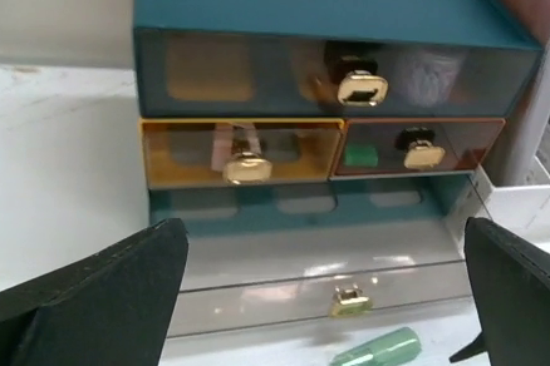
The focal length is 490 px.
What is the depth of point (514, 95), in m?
0.445
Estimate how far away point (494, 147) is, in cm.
52.2
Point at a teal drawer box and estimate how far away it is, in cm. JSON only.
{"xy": [269, 16], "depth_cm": 35.5}
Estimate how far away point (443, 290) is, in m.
0.504
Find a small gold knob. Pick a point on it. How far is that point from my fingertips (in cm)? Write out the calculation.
Where the fingertips would meet: pixel (322, 228), depth ≈ 14.9 cm
Small gold knob: pixel (246, 168), depth ≈ 39.6 cm
Ahead = object depth - fingertip depth = 39.6 - 14.9 = 24.7 cm
Right of the fingertips ≈ -7.0 cm
Down from the fingertips ≈ -2.1 cm
Straight-line distance = sqrt(ahead^2 + right^2 + down^2) = sqrt(24.7^2 + (-7.0)^2 + (-2.1)^2) = 25.8 cm
